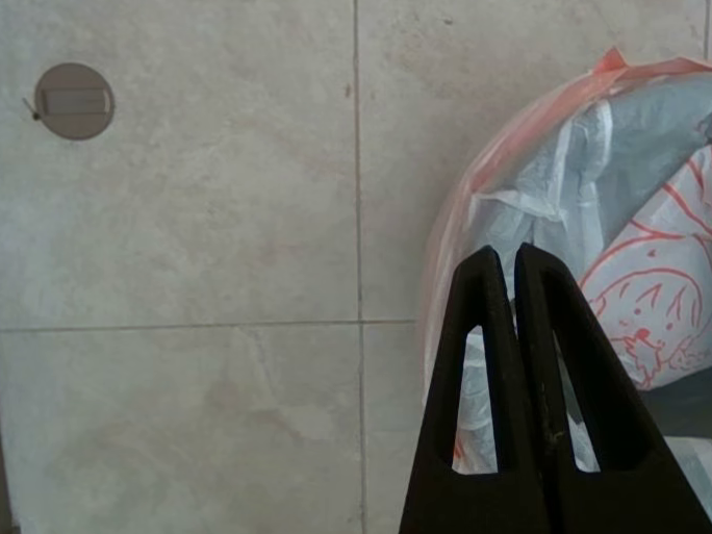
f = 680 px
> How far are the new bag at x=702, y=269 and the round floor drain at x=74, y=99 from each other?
492 millimeters
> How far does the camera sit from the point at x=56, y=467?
616 millimeters
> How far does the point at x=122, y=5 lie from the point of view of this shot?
582 millimeters
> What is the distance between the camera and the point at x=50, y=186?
592 millimeters
